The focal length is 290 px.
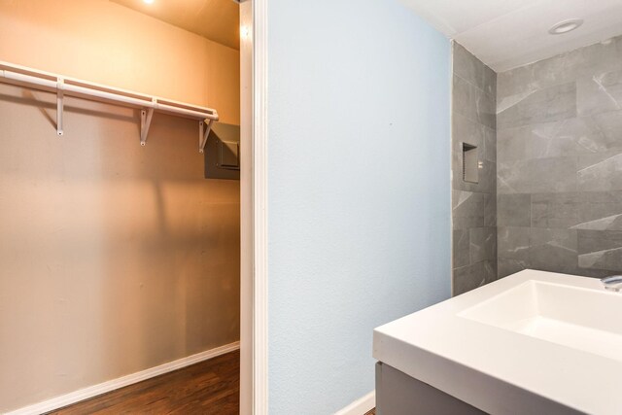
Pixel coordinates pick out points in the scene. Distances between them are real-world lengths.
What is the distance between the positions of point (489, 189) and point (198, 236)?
2.41 m

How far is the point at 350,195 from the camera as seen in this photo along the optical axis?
146 cm

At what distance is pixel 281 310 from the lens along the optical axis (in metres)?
1.20

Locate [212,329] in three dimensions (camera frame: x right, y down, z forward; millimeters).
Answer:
(-743, 923, 2207)

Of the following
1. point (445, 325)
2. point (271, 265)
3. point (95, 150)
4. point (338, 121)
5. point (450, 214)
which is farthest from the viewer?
point (450, 214)

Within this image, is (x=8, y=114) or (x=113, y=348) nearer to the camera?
(x=8, y=114)

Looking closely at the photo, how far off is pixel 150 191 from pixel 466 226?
2.28 metres

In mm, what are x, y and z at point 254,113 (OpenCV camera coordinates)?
(-221, -366, 1137)

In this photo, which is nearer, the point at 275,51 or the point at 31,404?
the point at 275,51

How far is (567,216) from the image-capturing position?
2248 millimetres

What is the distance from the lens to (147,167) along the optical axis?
1930 millimetres

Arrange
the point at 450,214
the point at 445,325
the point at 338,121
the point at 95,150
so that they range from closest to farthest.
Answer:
the point at 445,325 → the point at 338,121 → the point at 95,150 → the point at 450,214

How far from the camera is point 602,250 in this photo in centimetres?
209

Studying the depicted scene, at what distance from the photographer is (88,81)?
171 cm

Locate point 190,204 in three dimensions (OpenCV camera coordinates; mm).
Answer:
(-871, -21, 2107)

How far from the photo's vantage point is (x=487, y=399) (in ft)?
1.66

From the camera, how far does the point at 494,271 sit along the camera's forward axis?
8.45 ft

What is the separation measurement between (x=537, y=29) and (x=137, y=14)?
2.65 metres

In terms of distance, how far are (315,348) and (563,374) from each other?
98cm

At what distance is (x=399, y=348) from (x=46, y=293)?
191cm

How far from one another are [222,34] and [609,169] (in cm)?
291

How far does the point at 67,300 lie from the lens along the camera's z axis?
5.43ft

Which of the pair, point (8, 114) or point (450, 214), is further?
point (450, 214)
